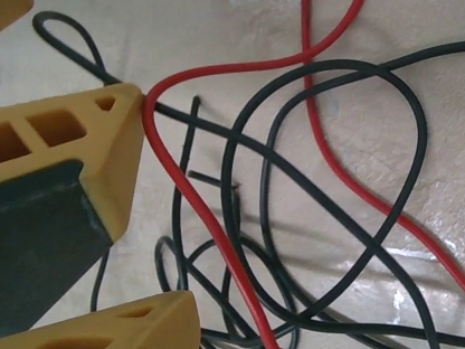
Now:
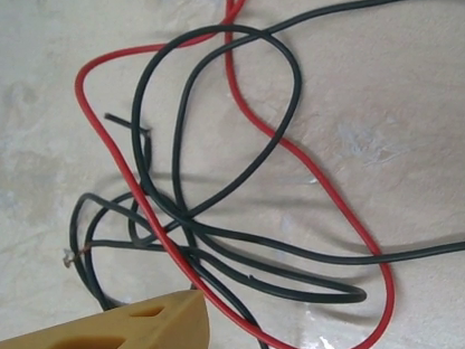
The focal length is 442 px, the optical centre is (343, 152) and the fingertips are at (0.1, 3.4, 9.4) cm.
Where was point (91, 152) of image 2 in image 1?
[165, 180]
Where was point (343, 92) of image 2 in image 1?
out of view
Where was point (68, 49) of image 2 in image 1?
[126, 56]
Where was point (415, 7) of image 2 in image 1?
out of view
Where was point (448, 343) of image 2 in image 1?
out of view
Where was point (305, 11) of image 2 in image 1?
[434, 44]
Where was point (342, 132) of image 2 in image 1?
out of view
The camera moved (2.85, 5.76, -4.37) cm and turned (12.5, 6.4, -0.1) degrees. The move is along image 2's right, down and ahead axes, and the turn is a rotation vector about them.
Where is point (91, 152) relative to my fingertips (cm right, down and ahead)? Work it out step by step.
In image 1: (165, 180)
Lens distortion: small
Corrected for the turn = (165, 180) rotated by (-12.5, -6.4, 0.1) degrees = (96, 284)
Disparity in y = 284 − 152 = 132 px
Pixels from centre = 284 − 152 = 132 px
Depth = (focal length × move down − pixels from centre × move ahead) / disparity = (442 × 5.76 − 132 × (-4.37)) / 132 = (2545.92 − (-576.84)) / 132 = 3122.76 / 132 = 23.7 cm
Right of the camera ≈ -13.7 cm
Down from the camera ≈ 0.0 cm
From the fingertips = (right, down, depth) − fingertips = (-13.7, 0.0, 23.7) − (0.1, 3.4, 9.4) = (-13.8, -3.4, 14.3) cm
Between the fingers? no
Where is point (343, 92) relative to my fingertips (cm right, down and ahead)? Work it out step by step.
In image 1: out of view, so can't triangulate
Depth ≈ 18.5 cm
Right of the camera = (x − centre x) × depth / focal length = (343 − 343) × 18.5 / 442 = 0.0 cm
Down from the camera = (y − centre y) × depth / focal length = (92 − 152) × 18.5 / 442 = -2.5 cm
From the fingertips = (right, down, depth) − fingertips = (0.0, -2.5, 18.5) − (0.1, 3.4, 9.4) = (-0.1, -5.9, 9.1) cm
Between the fingers? no
